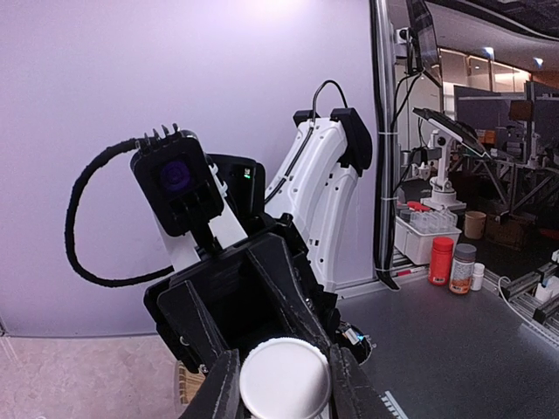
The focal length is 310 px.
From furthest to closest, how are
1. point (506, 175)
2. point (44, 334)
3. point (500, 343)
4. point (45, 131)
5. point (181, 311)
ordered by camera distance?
point (506, 175), point (44, 334), point (45, 131), point (500, 343), point (181, 311)

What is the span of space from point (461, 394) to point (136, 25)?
0.849m

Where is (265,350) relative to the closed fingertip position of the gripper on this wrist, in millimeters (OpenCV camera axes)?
(-6, -8, -7)

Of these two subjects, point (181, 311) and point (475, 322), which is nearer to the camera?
point (181, 311)

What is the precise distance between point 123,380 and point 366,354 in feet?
1.390

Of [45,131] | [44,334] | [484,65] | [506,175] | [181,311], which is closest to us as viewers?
[181,311]

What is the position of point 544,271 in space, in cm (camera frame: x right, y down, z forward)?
(68.3, 16.1, 58.2)

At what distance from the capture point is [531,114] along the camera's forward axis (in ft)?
8.020

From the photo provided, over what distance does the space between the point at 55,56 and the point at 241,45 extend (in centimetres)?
38.6

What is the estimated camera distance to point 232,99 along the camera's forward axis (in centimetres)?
56.0

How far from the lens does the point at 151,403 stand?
38.5 centimetres

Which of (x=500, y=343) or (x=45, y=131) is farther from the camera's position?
(x=45, y=131)

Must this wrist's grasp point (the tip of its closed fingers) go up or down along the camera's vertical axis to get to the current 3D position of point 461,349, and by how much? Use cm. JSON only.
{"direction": "down", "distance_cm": 19.7}

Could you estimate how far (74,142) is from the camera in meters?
0.507

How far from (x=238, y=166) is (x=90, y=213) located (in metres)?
0.462

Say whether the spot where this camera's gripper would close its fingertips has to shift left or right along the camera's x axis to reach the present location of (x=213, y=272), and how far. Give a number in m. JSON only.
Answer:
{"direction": "left", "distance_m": 0.038}

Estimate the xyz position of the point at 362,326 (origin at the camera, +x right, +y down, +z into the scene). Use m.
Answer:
(0.159, 0.225, 0.556)

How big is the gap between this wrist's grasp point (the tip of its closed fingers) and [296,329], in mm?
24

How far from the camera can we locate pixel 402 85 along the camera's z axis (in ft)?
1.959

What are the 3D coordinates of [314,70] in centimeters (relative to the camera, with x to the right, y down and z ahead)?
(6.9, -28.2, 57.9)

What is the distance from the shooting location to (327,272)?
424 mm

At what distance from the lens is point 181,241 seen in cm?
17.5

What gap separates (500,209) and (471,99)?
154.9 cm

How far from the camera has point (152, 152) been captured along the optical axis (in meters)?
0.130

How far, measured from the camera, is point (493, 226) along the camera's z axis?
8.631 ft

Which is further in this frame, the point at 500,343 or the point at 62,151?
the point at 62,151

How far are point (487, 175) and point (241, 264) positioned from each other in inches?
160.60
